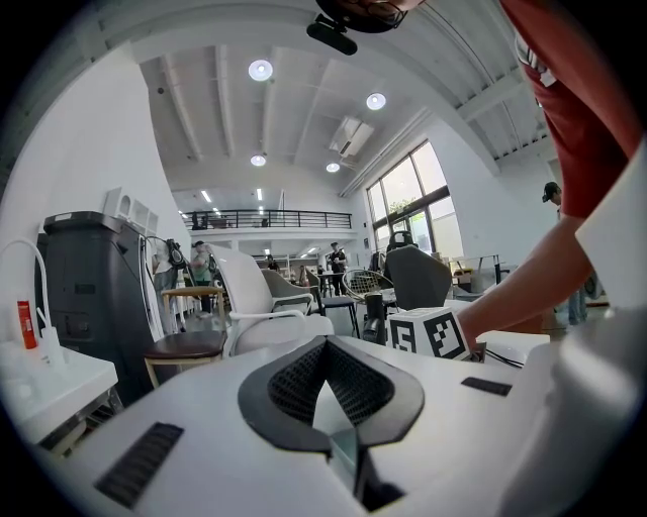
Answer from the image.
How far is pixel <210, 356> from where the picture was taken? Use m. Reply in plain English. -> It's 0.49 m away.
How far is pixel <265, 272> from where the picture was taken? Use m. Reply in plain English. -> It's 1.05 m away.
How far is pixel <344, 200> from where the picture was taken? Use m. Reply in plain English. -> It's 6.72 m away.
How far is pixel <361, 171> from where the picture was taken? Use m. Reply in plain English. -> It's 5.07 m away.
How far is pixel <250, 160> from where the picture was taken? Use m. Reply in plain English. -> It's 5.21 m away.
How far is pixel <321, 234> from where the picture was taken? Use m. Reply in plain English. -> It's 6.18 m away.
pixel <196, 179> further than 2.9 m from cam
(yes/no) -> yes
